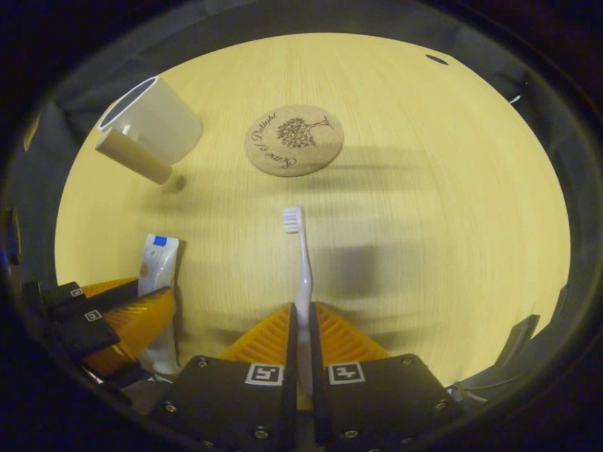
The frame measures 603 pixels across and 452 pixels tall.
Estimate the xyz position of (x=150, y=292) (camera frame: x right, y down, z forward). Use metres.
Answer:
(-0.116, 0.057, 0.115)

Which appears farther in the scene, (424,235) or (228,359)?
(424,235)

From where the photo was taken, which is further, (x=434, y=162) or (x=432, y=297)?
(x=434, y=162)

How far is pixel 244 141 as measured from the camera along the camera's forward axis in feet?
0.54

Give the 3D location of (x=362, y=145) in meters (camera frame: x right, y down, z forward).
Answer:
(0.051, -0.077, 0.153)

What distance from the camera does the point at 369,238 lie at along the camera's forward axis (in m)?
0.14

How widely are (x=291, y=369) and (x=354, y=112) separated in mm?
224

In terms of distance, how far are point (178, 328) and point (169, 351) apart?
29mm

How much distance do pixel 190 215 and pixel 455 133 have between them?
0.921 ft

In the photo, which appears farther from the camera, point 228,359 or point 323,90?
point 323,90

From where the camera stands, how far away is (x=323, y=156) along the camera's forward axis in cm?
15.0

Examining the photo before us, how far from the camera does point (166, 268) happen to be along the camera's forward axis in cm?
12.9

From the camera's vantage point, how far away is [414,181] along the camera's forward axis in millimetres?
142

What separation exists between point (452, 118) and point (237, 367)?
30.8 cm

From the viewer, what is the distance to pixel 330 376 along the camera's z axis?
0.193 feet

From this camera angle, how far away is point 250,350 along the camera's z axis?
0.08 metres

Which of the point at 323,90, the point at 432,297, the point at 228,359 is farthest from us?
the point at 323,90

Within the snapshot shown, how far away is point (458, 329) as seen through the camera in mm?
112

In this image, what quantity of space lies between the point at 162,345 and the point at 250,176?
0.18 metres

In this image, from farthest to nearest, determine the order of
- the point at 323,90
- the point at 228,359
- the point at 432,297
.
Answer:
the point at 323,90 → the point at 432,297 → the point at 228,359

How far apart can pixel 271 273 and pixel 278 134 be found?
0.420 ft

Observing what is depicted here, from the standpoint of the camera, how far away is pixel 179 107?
0.13 metres

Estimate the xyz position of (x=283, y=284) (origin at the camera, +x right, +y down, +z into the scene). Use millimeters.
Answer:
(-13, 46, 135)
